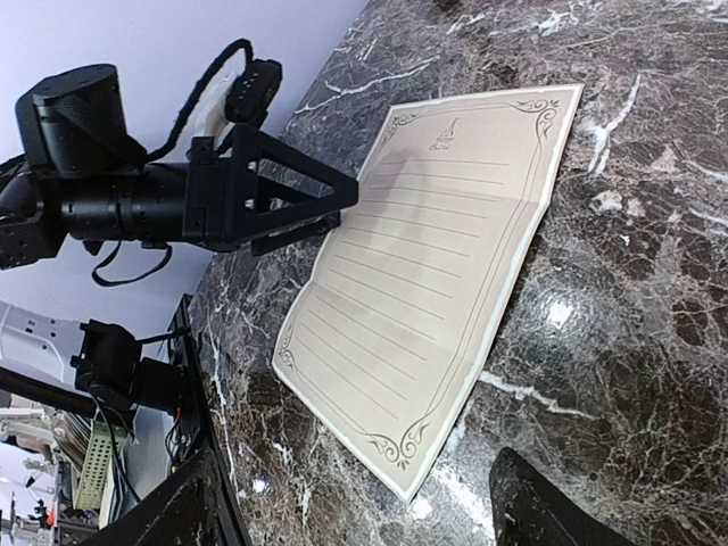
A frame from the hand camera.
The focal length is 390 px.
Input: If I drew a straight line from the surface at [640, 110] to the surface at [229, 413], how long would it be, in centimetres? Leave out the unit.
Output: 40.7
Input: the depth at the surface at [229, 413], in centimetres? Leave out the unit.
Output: 35.7
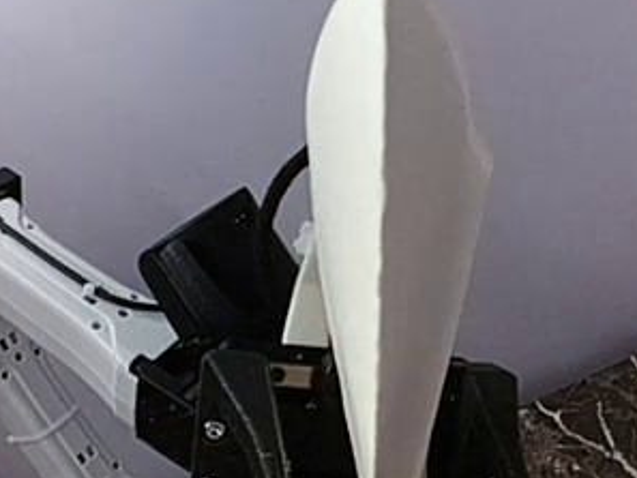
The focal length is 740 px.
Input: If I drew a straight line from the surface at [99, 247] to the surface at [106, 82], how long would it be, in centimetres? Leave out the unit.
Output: 16.3
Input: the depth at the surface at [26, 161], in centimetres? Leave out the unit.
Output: 67.9
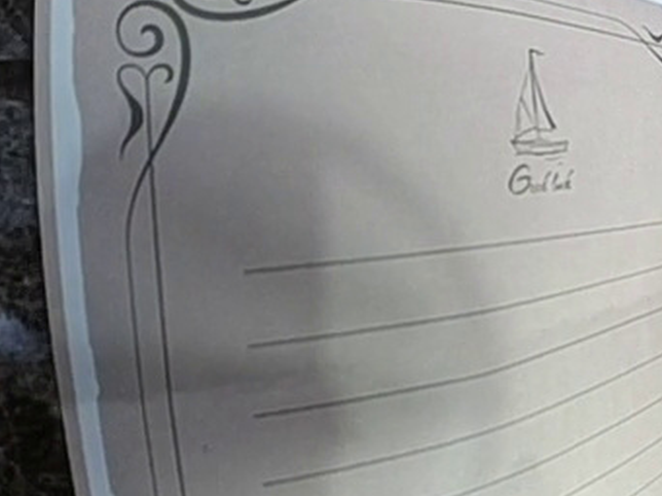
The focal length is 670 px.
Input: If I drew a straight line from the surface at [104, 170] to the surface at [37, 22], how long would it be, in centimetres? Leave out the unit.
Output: 2.5
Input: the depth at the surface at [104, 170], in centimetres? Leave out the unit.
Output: 9.6
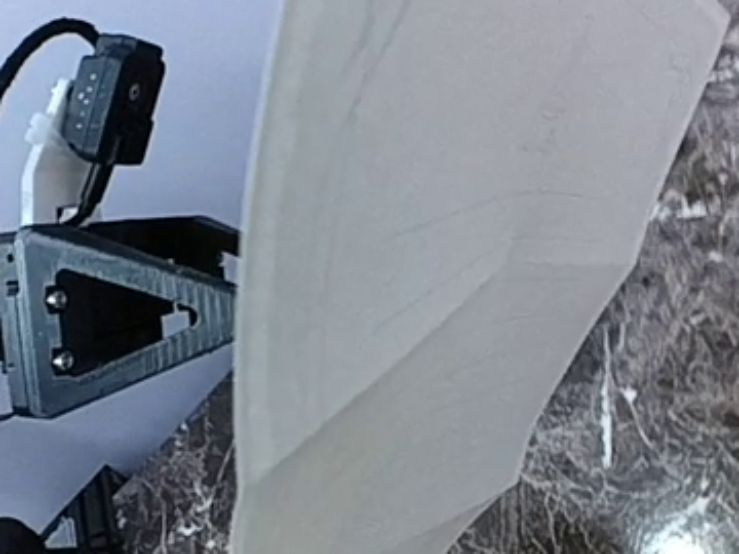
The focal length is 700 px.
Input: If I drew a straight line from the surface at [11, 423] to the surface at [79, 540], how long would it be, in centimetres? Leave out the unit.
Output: 13.7
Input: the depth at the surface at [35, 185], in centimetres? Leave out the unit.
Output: 26.4
